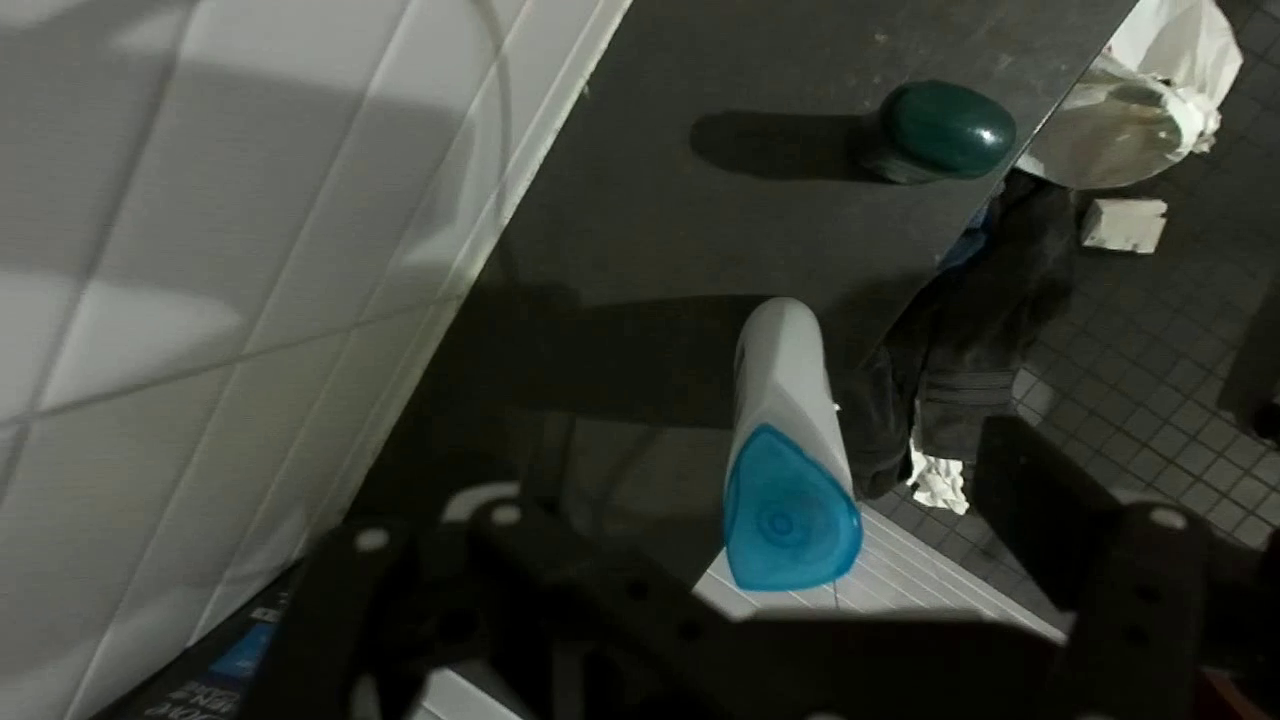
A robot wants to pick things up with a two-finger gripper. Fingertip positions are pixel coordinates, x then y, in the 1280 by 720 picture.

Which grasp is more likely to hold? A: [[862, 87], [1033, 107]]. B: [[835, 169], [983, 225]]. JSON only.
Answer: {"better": "A", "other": "slips"}

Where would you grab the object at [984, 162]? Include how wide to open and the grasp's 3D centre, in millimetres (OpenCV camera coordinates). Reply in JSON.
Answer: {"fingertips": [[903, 197], [970, 70]], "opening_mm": 49, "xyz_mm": [109, -83, 270]}

